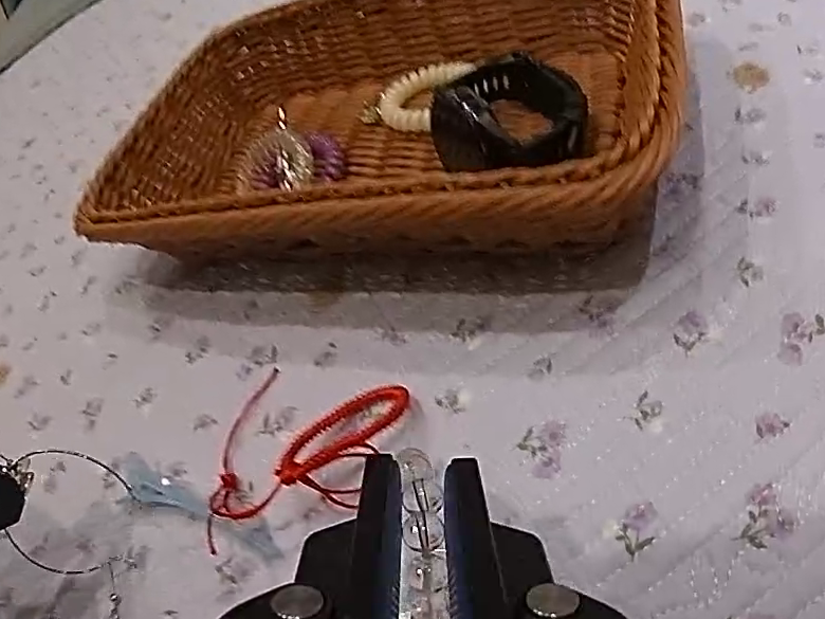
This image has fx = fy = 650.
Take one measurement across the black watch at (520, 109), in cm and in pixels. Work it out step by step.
Actual size ≈ 6.3 cm
Opposite edges: (430, 116), (586, 105)
Size in pixels = √((586 − 430)² + (116 − 105)²) = 156 px
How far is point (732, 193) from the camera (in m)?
0.230
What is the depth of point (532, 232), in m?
0.221
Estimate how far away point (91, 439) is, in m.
0.267
